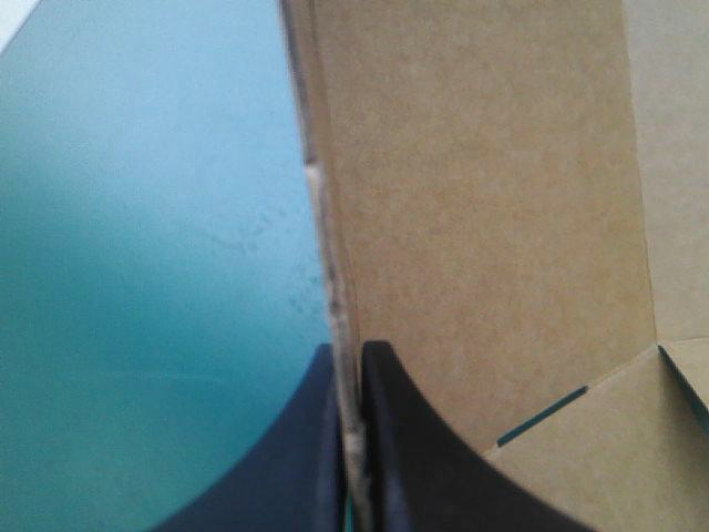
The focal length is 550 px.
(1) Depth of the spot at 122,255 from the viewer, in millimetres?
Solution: Maybe 372 mm.
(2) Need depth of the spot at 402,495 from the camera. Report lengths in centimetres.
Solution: Around 6.5 cm.
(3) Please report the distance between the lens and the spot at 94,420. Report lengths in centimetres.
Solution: Around 34.9 cm.
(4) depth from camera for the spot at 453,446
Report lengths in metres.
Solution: It's roughly 0.077 m from the lens.
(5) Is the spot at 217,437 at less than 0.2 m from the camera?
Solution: No
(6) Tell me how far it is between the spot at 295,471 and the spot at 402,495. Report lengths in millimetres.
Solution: roughly 15 mm
